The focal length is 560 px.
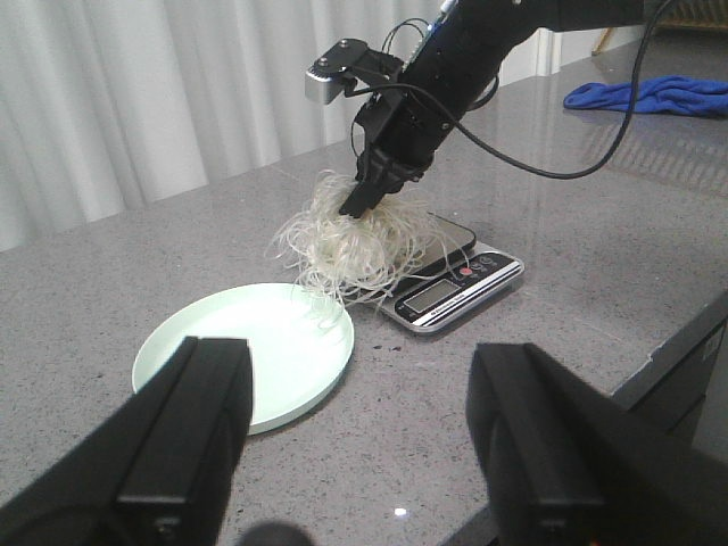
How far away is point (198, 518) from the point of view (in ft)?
0.257

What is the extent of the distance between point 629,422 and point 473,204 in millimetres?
646

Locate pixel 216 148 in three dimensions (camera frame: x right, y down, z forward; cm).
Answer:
(-23.2, -15.5, 87.3)

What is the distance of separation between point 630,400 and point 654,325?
7.6 cm

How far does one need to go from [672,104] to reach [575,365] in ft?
2.229

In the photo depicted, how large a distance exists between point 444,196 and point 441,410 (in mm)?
382

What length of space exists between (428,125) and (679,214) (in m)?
0.378

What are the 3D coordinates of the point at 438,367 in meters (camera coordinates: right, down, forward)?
(0.060, 0.098, 0.456)

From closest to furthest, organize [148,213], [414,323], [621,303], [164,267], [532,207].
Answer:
1. [414,323]
2. [621,303]
3. [164,267]
4. [532,207]
5. [148,213]

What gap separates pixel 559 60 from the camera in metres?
1.270

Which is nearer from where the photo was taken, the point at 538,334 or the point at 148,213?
the point at 538,334

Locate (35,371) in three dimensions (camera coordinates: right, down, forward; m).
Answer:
(-0.294, 0.111, 0.503)

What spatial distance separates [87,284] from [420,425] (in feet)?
1.389

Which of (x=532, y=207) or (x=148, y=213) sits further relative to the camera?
(x=148, y=213)

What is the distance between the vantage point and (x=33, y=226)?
76.0 centimetres

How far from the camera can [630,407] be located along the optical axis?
0.450m

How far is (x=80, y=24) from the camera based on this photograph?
70.9 cm

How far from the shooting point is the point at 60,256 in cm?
69.3

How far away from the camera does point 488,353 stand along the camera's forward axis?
0.354 ft

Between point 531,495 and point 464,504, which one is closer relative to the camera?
point 531,495

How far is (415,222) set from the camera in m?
0.545

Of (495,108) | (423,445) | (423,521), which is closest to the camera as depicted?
(423,521)

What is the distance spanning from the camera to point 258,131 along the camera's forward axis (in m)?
0.883
